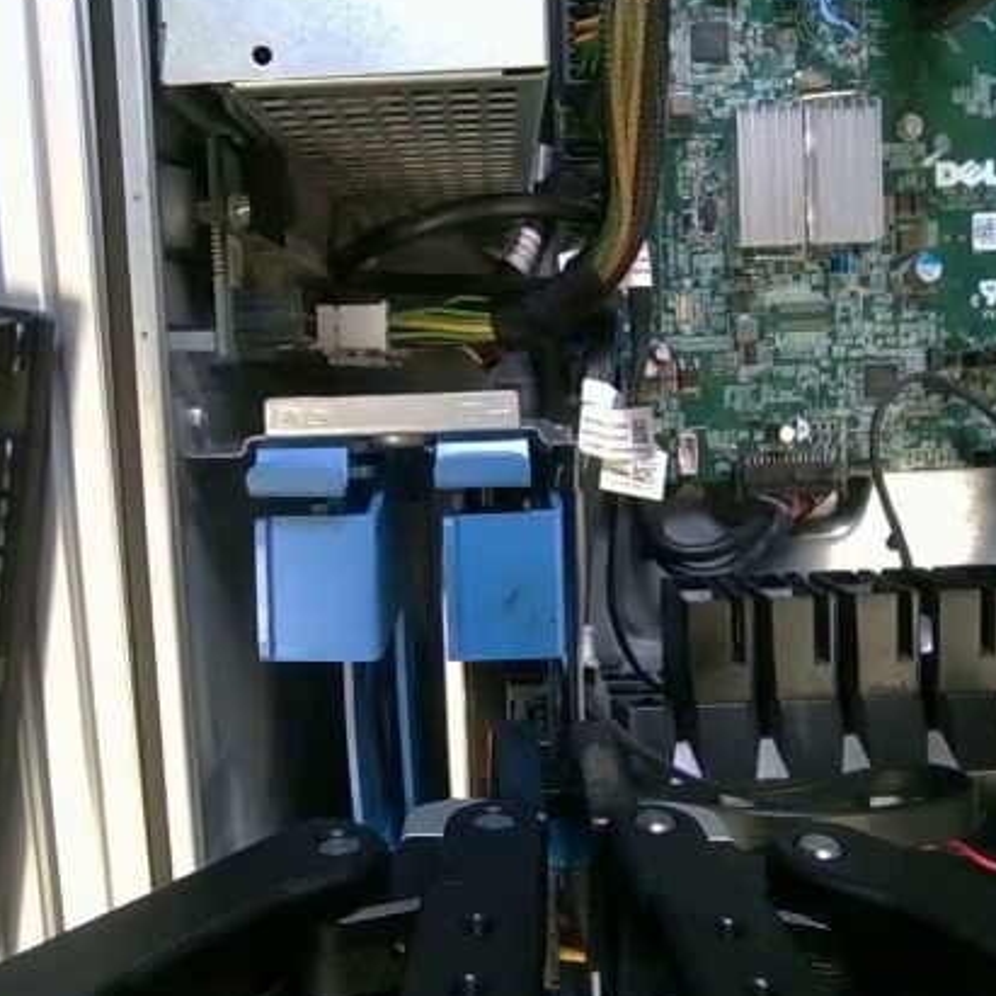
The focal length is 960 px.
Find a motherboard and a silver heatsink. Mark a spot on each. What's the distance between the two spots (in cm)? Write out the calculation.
Motherboard: pixel (914, 182), depth ≈ 29.7 cm
Silver heatsink: pixel (808, 156), depth ≈ 29.0 cm
Difference in the image plane ≈ 3.7 cm
Depth difference = 29.7 − 29.0 = 0.7 cm
Total distance = √(difference in the image plane² + depth difference²) = √(3.7² + 0.7²) = 3.8 cm
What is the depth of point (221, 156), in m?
0.180
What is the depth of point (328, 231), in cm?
23.7
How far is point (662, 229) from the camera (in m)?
0.301
